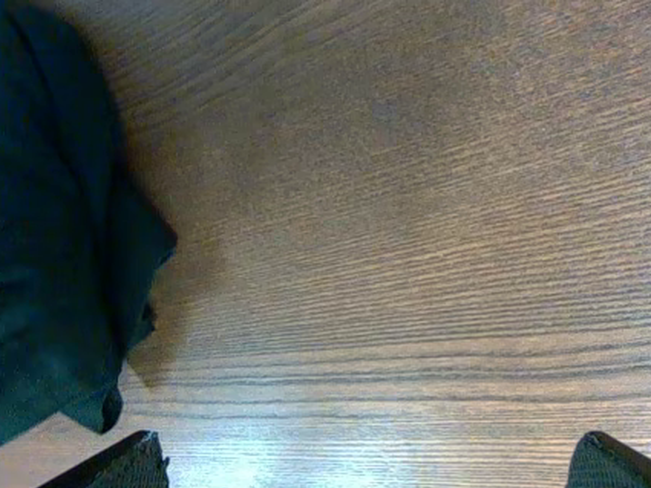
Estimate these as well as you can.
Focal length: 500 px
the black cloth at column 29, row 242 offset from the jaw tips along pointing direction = 5.8 inches
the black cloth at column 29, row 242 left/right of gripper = left
